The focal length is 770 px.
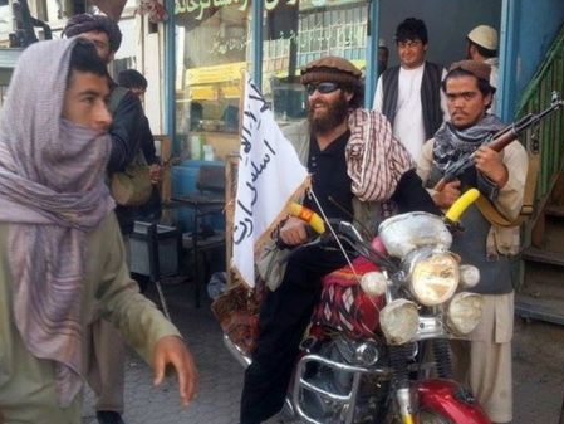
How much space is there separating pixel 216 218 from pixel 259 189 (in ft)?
13.5

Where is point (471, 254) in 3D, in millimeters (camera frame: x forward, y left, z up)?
(3222, -789, -178)

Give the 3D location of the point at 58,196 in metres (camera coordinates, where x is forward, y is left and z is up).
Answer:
(1.90, 0.55, 0.04)

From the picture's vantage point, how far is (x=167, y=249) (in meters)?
5.80

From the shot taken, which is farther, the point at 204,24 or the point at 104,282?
the point at 204,24

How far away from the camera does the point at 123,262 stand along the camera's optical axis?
226 centimetres

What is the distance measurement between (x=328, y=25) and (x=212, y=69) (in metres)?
1.54

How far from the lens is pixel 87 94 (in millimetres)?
1980

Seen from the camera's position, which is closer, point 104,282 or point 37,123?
point 37,123

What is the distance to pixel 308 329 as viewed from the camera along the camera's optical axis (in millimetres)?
3441

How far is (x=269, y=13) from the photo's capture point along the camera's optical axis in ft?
22.8

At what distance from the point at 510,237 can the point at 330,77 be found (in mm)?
1002

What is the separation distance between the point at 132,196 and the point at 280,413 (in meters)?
1.37

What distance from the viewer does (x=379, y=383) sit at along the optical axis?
3.02 meters

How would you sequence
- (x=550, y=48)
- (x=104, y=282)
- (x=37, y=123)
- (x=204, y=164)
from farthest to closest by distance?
1. (x=204, y=164)
2. (x=550, y=48)
3. (x=104, y=282)
4. (x=37, y=123)

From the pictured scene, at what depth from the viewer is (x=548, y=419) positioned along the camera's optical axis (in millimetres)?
4142

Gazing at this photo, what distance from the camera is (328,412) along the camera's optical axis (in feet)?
10.4

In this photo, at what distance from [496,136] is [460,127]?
1.10 ft

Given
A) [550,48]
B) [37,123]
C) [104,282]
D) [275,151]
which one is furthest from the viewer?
[550,48]

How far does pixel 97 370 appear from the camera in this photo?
12.5 ft

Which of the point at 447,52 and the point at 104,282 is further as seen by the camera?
the point at 447,52

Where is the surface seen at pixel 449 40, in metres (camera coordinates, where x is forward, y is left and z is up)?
(7.55, -1.63, 1.67)

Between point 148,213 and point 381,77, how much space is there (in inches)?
74.8
